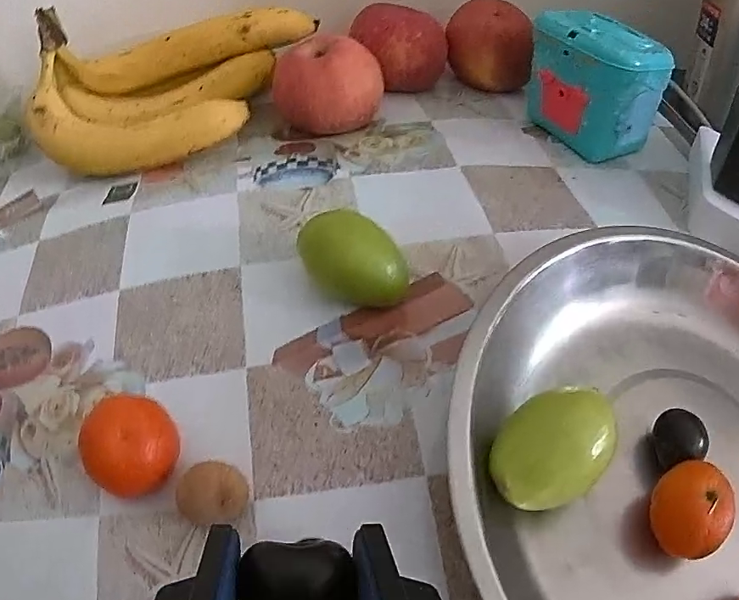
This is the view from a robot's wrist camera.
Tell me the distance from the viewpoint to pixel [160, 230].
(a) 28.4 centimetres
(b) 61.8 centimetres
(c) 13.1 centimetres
a
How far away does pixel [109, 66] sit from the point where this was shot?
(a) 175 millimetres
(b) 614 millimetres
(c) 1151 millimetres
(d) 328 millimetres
d
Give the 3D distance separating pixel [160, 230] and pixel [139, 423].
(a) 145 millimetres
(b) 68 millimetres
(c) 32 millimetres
a
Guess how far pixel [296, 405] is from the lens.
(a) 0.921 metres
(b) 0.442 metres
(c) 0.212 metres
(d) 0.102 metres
c
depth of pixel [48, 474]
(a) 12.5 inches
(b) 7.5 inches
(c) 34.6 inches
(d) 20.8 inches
b
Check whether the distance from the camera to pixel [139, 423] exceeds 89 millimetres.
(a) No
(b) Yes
b
